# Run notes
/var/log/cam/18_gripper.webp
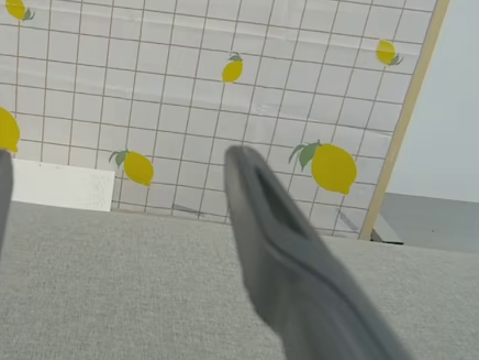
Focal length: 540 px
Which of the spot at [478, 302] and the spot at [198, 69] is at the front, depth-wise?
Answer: The spot at [478, 302].
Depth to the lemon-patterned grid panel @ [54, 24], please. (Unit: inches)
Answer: 31 inches.
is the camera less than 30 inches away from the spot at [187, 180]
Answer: Nope.
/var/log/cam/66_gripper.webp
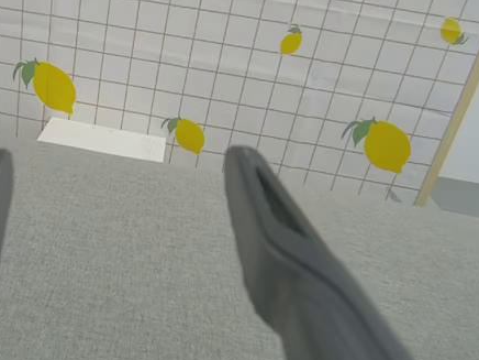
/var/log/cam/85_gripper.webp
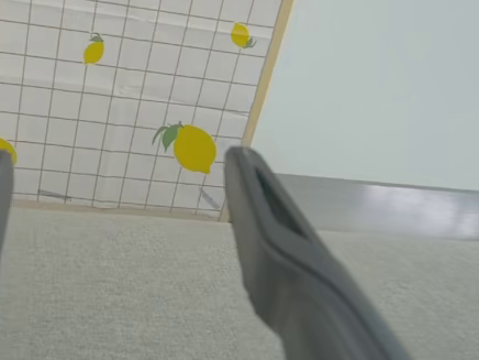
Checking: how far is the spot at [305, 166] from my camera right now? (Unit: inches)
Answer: 50 inches.
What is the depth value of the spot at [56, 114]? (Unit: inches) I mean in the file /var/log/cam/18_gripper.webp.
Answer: 34 inches.
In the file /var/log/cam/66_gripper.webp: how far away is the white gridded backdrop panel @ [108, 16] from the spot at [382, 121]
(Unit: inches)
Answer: 20 inches.
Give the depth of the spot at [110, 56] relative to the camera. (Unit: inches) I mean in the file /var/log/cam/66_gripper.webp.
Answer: 35 inches.
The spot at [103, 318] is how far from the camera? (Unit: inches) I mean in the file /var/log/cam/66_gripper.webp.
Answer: 11 inches.
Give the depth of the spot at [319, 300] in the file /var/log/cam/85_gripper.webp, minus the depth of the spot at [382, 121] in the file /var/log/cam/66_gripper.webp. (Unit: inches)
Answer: -36 inches.
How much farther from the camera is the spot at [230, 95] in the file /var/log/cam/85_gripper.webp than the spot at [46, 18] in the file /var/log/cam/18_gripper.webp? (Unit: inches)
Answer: 6 inches.
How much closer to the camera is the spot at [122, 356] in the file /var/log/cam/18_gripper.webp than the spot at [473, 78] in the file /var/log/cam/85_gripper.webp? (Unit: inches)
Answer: 40 inches.
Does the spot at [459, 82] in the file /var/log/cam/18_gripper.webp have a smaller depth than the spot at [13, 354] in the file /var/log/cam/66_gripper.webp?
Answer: Nope.
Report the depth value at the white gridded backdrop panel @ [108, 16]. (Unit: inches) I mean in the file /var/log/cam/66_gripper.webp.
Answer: 34 inches.
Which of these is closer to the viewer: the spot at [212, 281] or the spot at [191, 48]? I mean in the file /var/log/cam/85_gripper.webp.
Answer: The spot at [212, 281].
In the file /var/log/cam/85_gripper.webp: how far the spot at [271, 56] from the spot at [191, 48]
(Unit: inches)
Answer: 5 inches.
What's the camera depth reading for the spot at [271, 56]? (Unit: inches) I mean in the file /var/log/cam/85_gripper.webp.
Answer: 36 inches.
